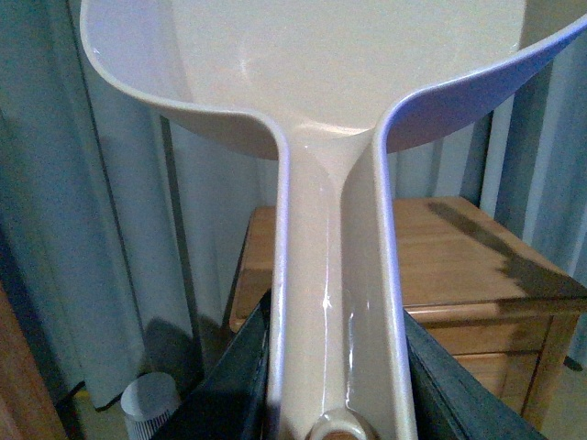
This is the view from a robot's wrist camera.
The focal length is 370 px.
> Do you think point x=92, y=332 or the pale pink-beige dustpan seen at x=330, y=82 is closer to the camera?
pale pink-beige dustpan seen at x=330, y=82
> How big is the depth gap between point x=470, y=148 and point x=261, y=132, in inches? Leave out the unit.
27.2
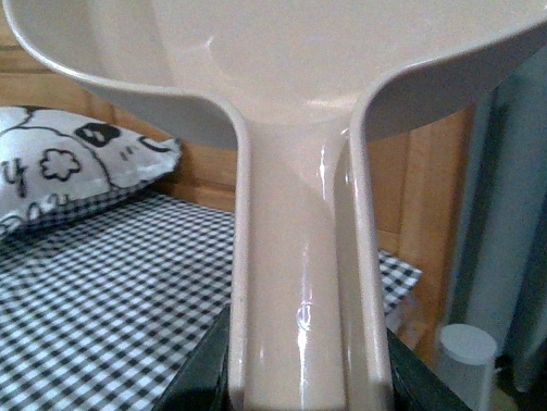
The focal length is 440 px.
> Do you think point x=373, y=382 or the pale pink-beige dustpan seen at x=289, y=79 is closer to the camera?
point x=373, y=382
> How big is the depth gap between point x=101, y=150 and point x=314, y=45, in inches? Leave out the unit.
23.8
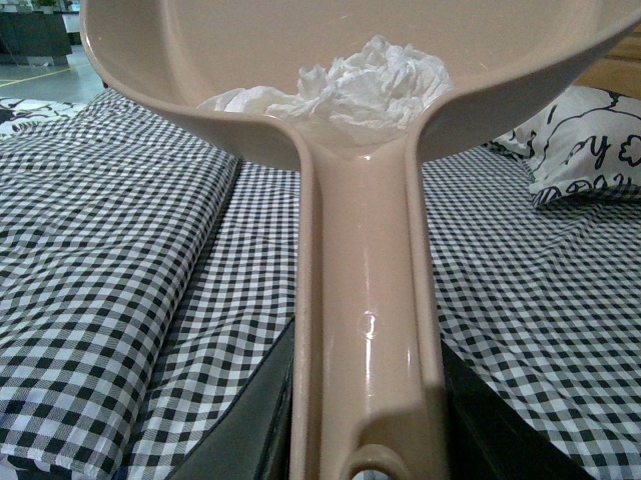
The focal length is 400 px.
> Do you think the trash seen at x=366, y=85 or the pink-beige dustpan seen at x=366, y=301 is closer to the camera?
pink-beige dustpan
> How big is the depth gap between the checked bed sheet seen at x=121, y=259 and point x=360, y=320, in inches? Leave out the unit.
15.3
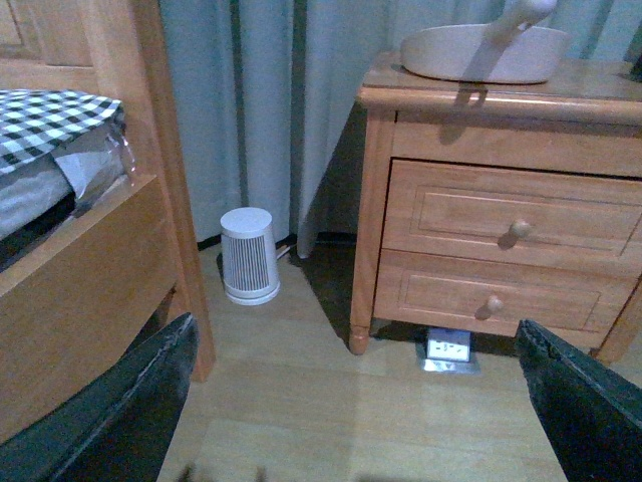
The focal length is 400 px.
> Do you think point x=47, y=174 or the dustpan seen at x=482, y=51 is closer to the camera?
point x=47, y=174
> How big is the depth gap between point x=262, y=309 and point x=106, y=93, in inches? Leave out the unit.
17.5
